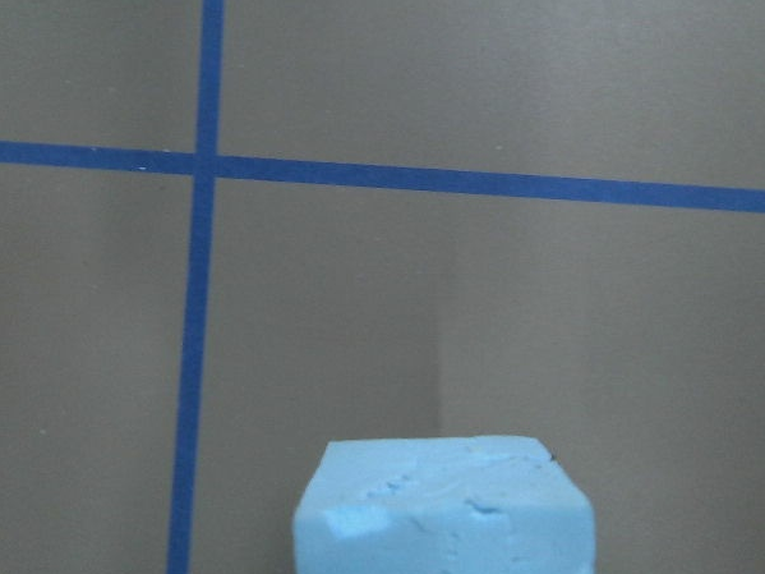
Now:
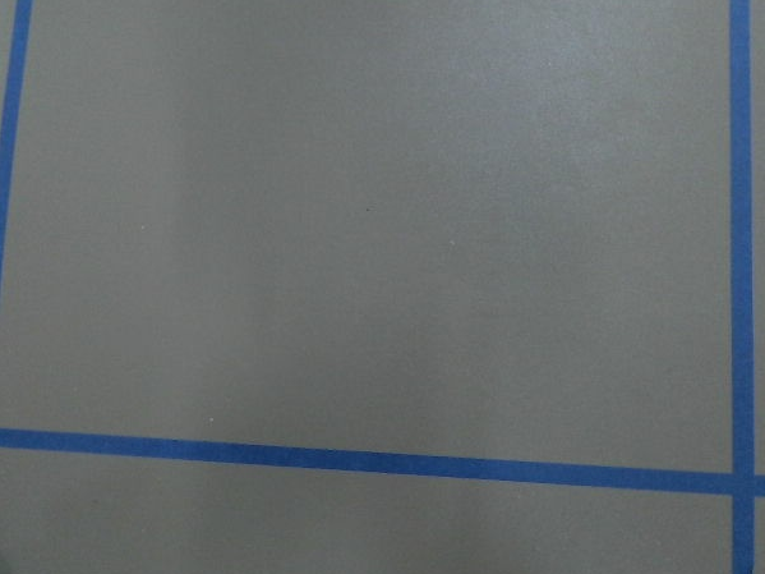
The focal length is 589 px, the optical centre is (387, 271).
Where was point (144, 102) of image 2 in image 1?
out of view
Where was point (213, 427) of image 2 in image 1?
[529, 161]
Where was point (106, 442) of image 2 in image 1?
[396, 179]
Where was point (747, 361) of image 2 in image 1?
out of view
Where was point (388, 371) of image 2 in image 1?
[740, 97]
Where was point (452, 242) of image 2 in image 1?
out of view
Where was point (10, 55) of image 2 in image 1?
out of view
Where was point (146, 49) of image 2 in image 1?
out of view
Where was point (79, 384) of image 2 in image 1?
[360, 110]
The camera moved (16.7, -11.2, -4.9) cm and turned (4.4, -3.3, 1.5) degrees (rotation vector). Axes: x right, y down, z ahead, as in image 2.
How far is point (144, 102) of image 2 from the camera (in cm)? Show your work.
Match in image 1: out of view, so can't triangulate
Depth ≈ 33.0 cm
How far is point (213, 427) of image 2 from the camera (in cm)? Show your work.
Match in image 1: (529, 161)
Lens distortion: small
Corrected for the turn = (529, 161) rotated by (-4.4, 3.3, -1.5) degrees = (561, 202)
Parallax in x = 561 − 213 = 348 px
Pixels from centre = 561 − 387 = 174 px
Depth = (focal length × move right − pixels from centre × move ahead) / parallax = (589 × 16.7 − 174 × (-4.9)) / 348 = (9836.3 − (-852.6)) / 348 = 10688.9 / 348 = 30.7 cm
